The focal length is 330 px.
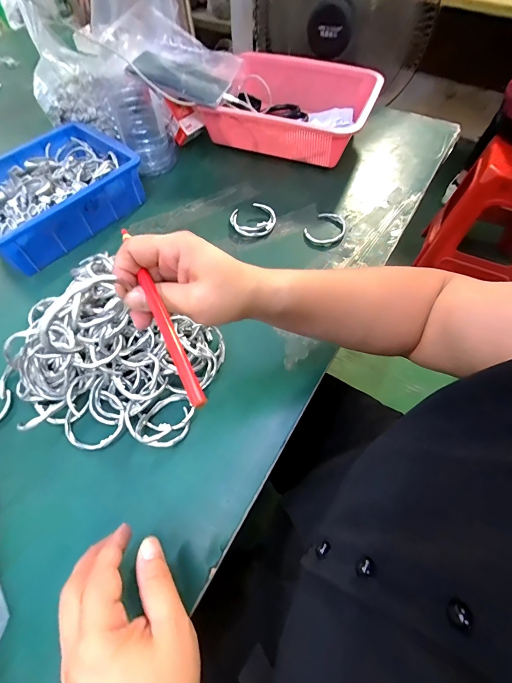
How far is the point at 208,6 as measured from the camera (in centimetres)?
144.2

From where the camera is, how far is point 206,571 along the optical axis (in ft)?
0.944

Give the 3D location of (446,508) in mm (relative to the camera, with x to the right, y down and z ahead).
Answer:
(107, 94, 185)

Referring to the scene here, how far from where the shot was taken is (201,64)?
0.570 m

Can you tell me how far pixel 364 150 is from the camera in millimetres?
608

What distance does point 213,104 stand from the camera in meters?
0.520

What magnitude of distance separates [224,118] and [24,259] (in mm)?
377

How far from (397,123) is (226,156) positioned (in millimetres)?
341

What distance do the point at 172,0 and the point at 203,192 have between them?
30.6cm

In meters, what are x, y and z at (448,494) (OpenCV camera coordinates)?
(0.110, 0.088, 0.189)

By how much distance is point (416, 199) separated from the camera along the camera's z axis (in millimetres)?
537

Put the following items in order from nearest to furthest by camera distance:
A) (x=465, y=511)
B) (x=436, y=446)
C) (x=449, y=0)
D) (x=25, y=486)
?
(x=465, y=511) → (x=436, y=446) → (x=25, y=486) → (x=449, y=0)

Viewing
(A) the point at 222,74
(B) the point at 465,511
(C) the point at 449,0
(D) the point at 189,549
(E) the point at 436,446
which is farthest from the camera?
(C) the point at 449,0

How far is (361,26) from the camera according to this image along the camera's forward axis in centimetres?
67.1

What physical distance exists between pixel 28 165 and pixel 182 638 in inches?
23.81

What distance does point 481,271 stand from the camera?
1.203 metres

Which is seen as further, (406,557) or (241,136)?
(241,136)

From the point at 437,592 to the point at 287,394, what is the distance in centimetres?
22.7

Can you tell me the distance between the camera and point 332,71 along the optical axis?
601 mm

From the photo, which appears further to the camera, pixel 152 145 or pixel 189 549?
pixel 152 145

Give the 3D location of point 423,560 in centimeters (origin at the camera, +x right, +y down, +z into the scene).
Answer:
(8.9, 11.6, 17.6)

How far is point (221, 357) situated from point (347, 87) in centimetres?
57.7

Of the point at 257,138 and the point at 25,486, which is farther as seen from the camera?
the point at 257,138
